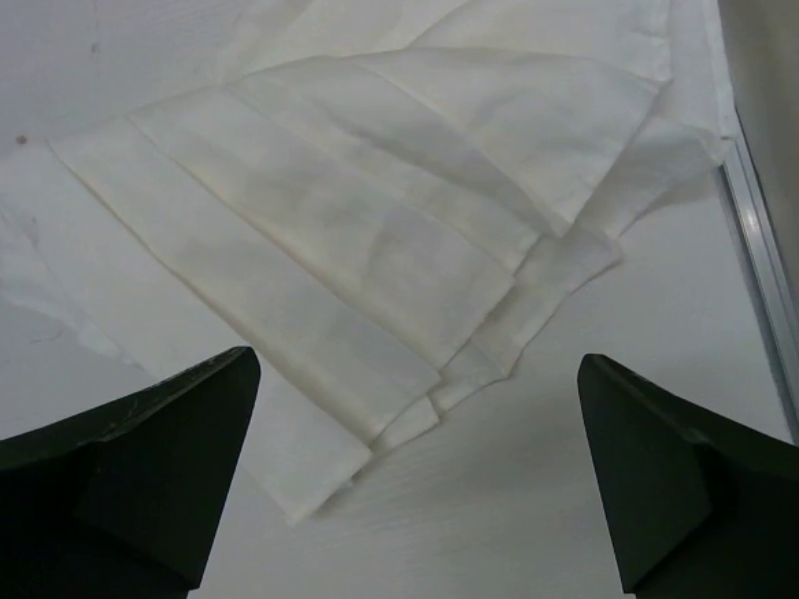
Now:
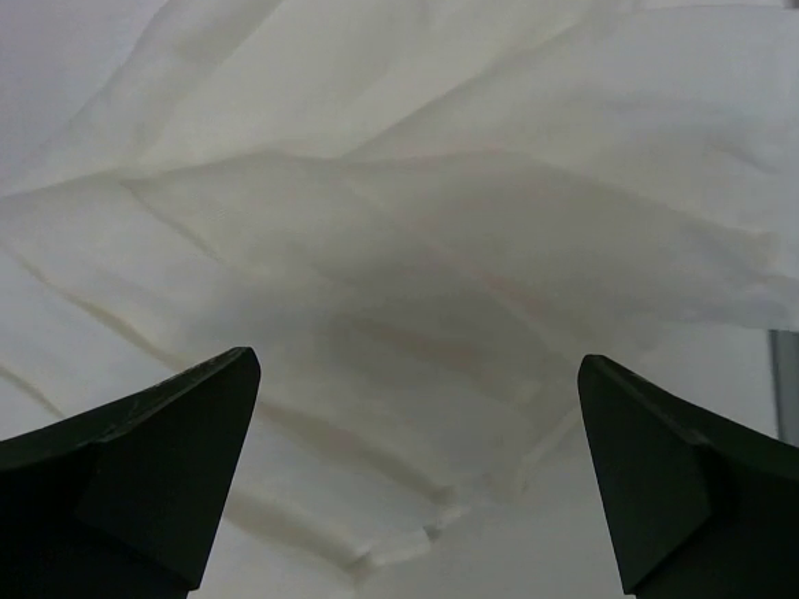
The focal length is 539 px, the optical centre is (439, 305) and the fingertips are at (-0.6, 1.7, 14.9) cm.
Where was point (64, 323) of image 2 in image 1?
[164, 180]
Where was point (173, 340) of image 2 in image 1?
[235, 190]
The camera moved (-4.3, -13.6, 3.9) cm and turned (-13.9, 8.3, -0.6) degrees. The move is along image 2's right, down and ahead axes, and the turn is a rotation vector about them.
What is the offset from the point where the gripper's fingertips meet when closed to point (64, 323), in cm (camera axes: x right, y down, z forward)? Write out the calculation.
Match in image 1: (164, 180)
Lens distortion: small
Corrected for the turn = (164, 180) rotated by (13.9, -8.3, 0.6) degrees = (24, 6)
Disparity in y = 6 - 323 = -317 px
Pixels from centre = 6 - 305 = -299 px
Depth = (focal length × move down - pixels from centre × move ahead) / disparity = (539 × (-13.6) - (-299) × 3.9) / (-317) = (-7330.4 - (-1166.1)) / (-317) = -6164.3 / (-317) = 19.4 cm
Right of the camera ≈ -13.7 cm
Down from the camera ≈ 0.7 cm
Offset = (right, down, depth) - fingertips = (-13.7, 0.7, 19.4) - (-0.6, 1.7, 14.9) = (-13.1, -1.0, 4.5) cm
Between the fingers? no
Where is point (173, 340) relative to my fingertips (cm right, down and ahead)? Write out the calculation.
Match in image 1: (235, 190)
Lens distortion: small
Corrected for the turn = (235, 190) rotated by (13.9, -8.3, 0.6) degrees = (117, 25)
Disparity in y = 25 - 340 = -315 px
Pixels from centre = 25 - 305 = -280 px
Depth = (focal length × move down - pixels from centre × move ahead) / disparity = (539 × (-13.6) - (-280) × 3.9) / (-315) = (-7330.4 - (-1092)) / (-315) = -6238.4 / (-315) = 19.8 cm
Right of the camera = (x - centre x) × depth / focal length = (173 - 439) × 19.8 / 539 = -9.8 cm
Down from the camera = (y - centre y) × depth / focal length = (340 - 305) × 19.8 / 539 = 1.3 cm
Offset = (right, down, depth) - fingertips = (-9.8, 1.3, 19.8) - (-0.6, 1.7, 14.9) = (-9.2, -0.4, 4.9) cm
Between the fingers? no
